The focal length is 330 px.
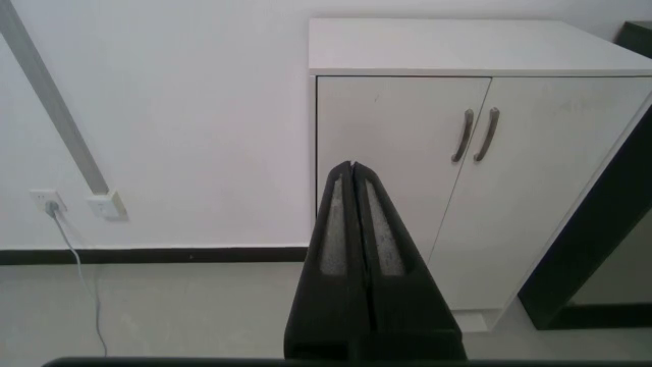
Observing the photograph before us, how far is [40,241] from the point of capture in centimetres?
101.3

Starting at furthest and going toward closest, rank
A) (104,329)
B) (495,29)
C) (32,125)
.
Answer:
(104,329) → (32,125) → (495,29)

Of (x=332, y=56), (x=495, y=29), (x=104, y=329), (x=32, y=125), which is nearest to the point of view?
(x=332, y=56)

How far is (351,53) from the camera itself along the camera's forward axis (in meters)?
0.470

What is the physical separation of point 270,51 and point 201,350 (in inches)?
30.81

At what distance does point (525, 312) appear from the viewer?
999 millimetres

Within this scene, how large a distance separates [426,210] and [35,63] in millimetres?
830

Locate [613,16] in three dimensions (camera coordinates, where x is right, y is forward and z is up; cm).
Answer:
(59.8, 68.4, 35.3)

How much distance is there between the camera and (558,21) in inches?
26.40

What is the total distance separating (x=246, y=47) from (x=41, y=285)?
992 millimetres

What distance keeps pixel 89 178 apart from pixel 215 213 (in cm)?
32.4

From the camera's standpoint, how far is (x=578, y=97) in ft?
1.577

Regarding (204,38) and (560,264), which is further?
(560,264)

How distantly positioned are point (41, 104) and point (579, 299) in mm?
1382

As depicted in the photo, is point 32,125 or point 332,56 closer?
point 332,56

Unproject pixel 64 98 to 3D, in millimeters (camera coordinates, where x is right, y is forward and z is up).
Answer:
(-572, 727, 196)

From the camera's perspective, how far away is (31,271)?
105.4 cm

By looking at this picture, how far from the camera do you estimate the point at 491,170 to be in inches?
22.05

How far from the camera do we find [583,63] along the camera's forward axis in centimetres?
47.4

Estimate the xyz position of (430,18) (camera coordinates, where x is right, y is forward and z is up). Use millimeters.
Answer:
(210, 659, 335)

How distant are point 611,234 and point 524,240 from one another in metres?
0.194

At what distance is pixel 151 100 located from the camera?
0.738m

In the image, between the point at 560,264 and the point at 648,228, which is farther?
the point at 560,264
